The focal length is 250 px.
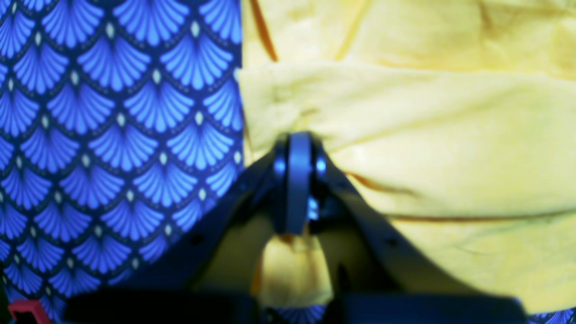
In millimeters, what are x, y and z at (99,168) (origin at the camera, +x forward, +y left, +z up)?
(119, 95, -2)

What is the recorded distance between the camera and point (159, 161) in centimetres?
11.7

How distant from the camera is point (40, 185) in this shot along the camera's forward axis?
12.2cm

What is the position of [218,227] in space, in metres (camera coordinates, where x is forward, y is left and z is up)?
(0.068, 0.021, -0.017)

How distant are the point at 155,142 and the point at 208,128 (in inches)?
1.07

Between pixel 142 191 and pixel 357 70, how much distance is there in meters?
0.12

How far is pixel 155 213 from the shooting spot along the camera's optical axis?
0.409ft

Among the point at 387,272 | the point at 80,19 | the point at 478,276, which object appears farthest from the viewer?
the point at 478,276

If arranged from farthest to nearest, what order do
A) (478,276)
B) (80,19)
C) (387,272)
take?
(478,276), (80,19), (387,272)

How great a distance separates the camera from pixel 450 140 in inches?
4.76

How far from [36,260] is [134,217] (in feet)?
0.22

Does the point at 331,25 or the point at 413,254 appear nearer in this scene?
the point at 413,254

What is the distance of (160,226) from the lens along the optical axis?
12.7cm

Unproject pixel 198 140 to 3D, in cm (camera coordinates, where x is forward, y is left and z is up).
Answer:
(11.5, 4.4, 1.1)

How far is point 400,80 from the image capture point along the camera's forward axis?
0.11 m

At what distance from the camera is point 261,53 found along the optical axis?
108mm

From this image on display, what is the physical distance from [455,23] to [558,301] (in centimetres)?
17.0

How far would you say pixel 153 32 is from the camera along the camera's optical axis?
0.340ft

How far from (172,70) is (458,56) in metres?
0.13

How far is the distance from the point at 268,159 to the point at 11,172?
0.440 ft

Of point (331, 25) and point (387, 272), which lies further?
point (331, 25)

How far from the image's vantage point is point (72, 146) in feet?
0.38

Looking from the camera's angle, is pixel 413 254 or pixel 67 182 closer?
pixel 413 254
